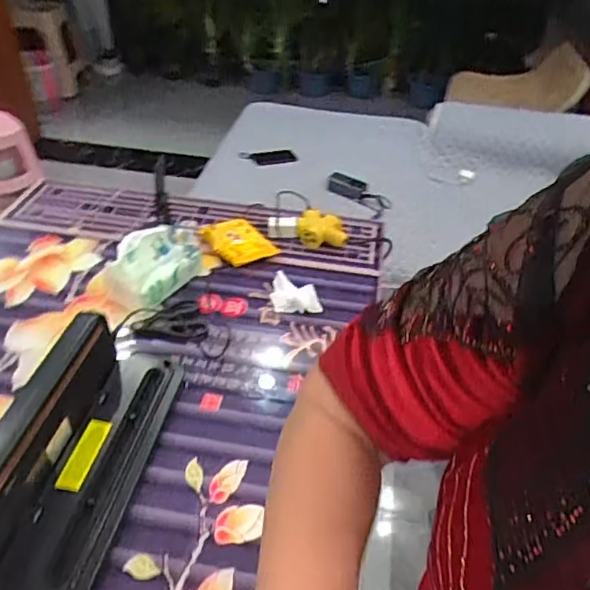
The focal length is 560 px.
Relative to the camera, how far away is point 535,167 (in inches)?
80.62

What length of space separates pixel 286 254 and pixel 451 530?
2.668 feet

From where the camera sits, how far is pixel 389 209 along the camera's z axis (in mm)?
1700

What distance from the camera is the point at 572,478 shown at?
0.731 ft

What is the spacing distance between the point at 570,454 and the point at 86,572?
0.561 metres

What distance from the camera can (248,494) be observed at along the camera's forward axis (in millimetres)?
700

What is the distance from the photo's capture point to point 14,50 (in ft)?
7.340

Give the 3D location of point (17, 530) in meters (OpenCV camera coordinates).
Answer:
(-0.327, 0.278, 0.662)

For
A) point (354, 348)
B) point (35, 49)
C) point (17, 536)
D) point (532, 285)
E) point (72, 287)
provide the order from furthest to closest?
point (35, 49) → point (72, 287) → point (17, 536) → point (354, 348) → point (532, 285)

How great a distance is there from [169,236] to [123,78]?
1.847m

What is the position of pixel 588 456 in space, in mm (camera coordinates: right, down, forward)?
(114, 63, 218)

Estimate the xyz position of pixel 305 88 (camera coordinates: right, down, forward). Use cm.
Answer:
(5.1, -98.5, 268.1)

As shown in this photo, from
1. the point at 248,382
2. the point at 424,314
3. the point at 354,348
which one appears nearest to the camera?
the point at 424,314

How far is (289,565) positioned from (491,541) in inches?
4.55

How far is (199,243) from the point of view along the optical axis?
0.999 m

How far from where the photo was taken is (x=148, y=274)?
91.8cm

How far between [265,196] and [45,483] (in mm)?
1349

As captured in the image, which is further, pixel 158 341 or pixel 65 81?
pixel 65 81

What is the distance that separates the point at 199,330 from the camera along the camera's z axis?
2.972ft

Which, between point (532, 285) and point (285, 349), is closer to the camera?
point (532, 285)

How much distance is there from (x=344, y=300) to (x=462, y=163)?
1.200 meters

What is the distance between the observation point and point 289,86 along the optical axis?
8.754 ft

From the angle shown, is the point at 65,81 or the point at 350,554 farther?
the point at 65,81
